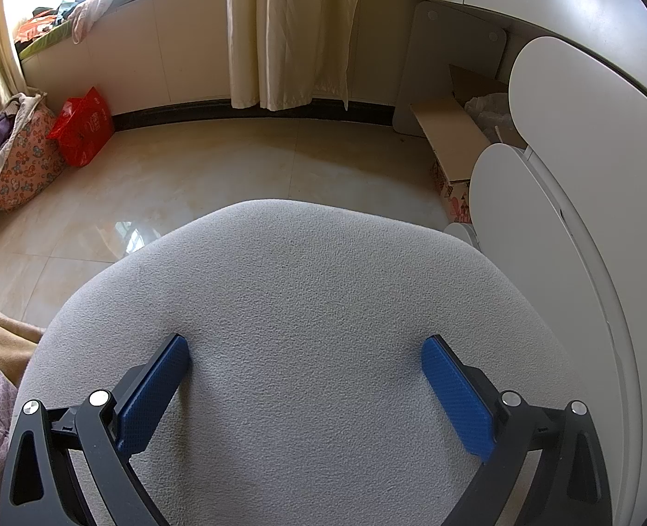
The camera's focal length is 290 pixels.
the surface at [159, 203]-to-surface at [333, 169] depth gap (centimetres) = 12.5
distance from camera to the surface at [407, 44] (centimetres) = 78.1
camera proximity the surface at [82, 181] vs the surface at [236, 319] = surface at [236, 319]
the surface at [271, 155] z distance from camera (centimetres) = 94.4
sensor-to-surface at [178, 53] distance (centimetres) = 76.5
the surface at [82, 181] ↔ the surface at [271, 155] distance (centimetres) = 83.7
